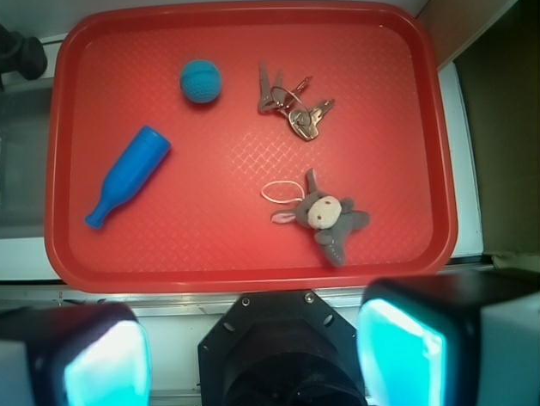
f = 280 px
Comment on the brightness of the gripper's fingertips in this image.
Very bright, glowing cyan and partly overexposed.
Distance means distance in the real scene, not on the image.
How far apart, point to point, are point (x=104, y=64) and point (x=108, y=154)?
The segment joining point (x=104, y=64) and point (x=108, y=154) has a length of 10.0 cm.
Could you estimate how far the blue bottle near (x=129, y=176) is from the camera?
The range from the camera to the blue bottle near (x=129, y=176) is 25.1 cm.
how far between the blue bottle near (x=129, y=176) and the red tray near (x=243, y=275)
The actual distance between the blue bottle near (x=129, y=176) and the red tray near (x=243, y=275) is close to 14.0 cm.
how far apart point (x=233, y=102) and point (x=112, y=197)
The Euclidean distance from point (x=233, y=102) to point (x=112, y=197) measures 15.1 cm.
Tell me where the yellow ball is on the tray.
The ball is blue, not yellow; it's near the top.
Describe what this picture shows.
A red tray holds a blue bottle-shaped object, a blue textured ball, a bunch of keys and a small grey plush animal, with glowing gripper fingers at the bottom of the view.
